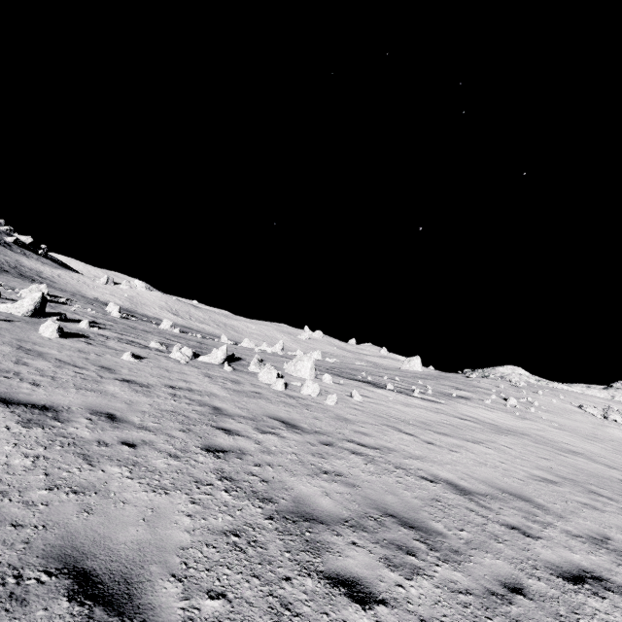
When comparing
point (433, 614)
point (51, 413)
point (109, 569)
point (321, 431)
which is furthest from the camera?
point (321, 431)

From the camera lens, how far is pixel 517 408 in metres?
22.1

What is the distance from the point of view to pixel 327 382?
15.9 meters

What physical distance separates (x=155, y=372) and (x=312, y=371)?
7914 mm

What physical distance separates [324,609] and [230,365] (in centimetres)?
1246

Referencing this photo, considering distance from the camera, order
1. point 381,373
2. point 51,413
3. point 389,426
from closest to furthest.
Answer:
point 51,413 < point 389,426 < point 381,373

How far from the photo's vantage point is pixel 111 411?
246 inches

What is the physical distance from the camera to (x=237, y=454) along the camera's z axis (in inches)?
226

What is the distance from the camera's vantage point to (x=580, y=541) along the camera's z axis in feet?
18.8

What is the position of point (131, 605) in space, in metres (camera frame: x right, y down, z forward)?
(-1.45, 2.39, 2.52)

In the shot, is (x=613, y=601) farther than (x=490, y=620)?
Yes

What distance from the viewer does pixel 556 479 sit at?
933cm

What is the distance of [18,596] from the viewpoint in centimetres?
237

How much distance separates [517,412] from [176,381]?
20.7m

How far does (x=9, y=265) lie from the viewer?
183 ft

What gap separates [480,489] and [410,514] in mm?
2974

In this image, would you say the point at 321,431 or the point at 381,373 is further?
the point at 381,373

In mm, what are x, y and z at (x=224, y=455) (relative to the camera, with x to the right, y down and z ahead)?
(-1544, 2590, 5582)

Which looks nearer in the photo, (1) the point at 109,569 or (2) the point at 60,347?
(1) the point at 109,569

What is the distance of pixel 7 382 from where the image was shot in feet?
21.0

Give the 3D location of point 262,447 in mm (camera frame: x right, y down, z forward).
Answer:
(-979, 2778, 6328)

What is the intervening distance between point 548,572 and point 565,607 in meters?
0.72

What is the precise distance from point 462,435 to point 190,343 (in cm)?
1648
